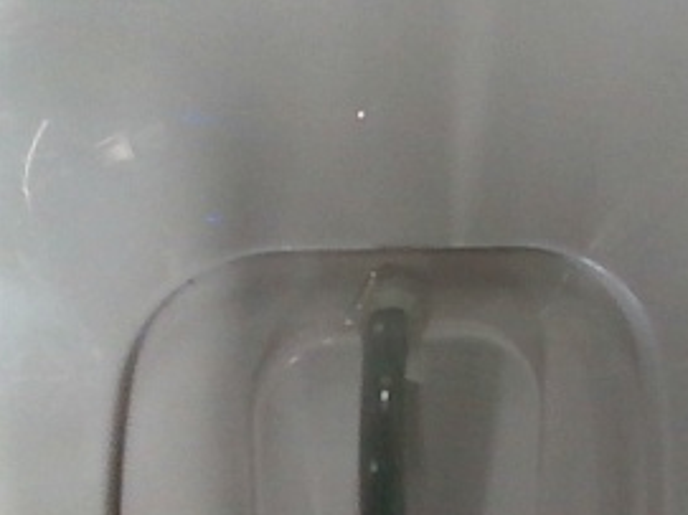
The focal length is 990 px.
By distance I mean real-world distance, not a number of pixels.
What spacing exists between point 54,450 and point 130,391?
1.8 cm

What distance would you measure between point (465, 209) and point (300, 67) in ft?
0.143

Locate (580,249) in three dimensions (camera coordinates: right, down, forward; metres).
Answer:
(0.051, -0.002, 0.209)

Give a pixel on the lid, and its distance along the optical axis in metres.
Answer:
(392, 41), 0.191 metres

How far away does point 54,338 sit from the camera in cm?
19.6

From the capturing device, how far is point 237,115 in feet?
0.635

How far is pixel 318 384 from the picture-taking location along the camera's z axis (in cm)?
19.8

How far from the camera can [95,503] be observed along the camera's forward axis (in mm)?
198

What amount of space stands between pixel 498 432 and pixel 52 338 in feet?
0.302

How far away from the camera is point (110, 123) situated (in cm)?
19.2

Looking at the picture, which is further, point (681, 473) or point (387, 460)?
point (681, 473)

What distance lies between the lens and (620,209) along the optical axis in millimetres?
206

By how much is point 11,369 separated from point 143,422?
1.05 inches

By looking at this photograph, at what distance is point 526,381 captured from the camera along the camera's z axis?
0.207m

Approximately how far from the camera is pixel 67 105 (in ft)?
0.628

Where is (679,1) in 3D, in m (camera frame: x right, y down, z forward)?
(0.067, -0.051, 0.195)
